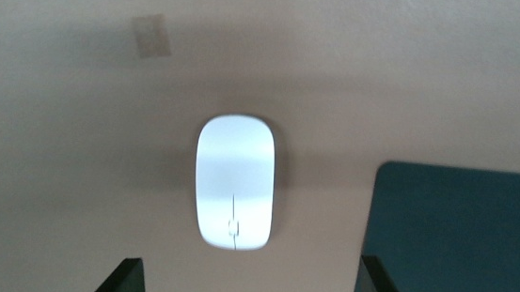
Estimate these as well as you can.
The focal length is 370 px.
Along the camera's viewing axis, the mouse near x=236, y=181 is 27.4 centimeters out.
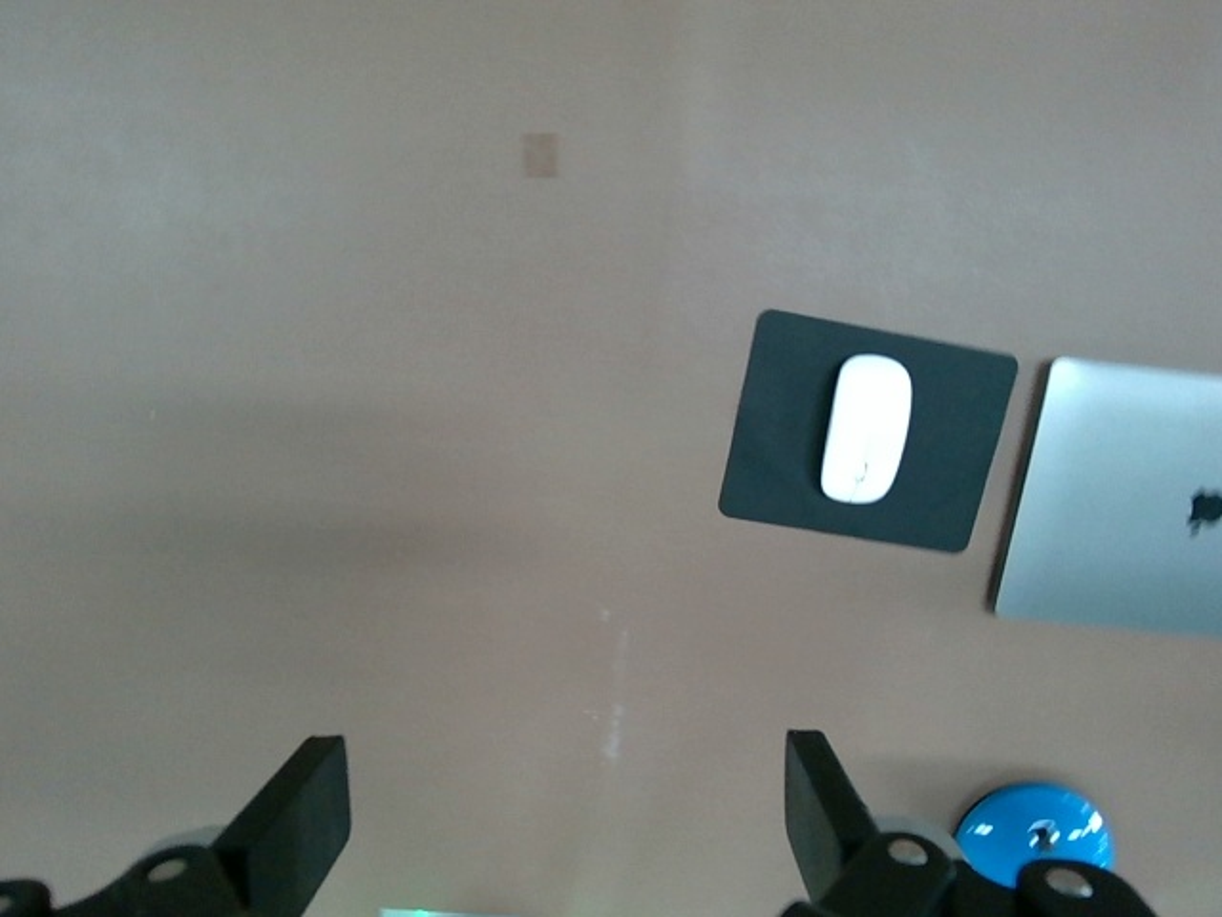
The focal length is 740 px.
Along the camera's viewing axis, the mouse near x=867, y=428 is 55.2 centimeters out.
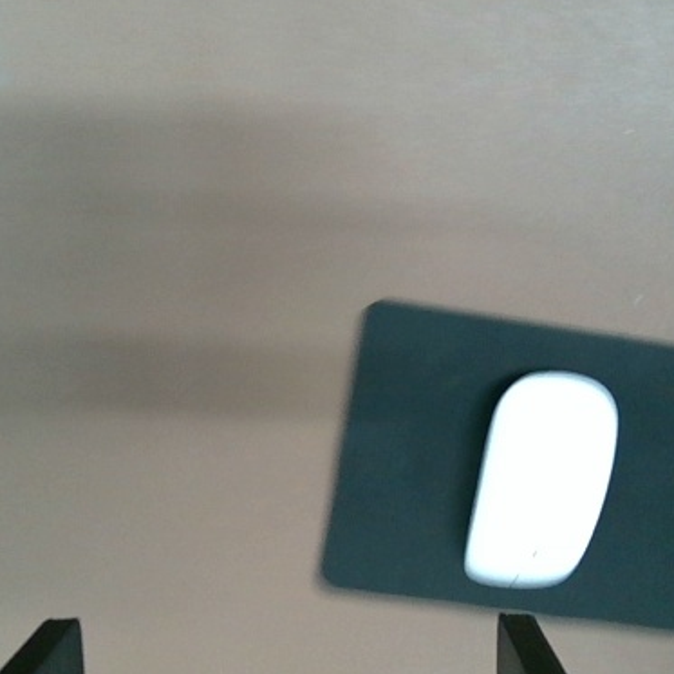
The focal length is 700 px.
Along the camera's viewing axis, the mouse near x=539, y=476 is 32.3 centimeters out.
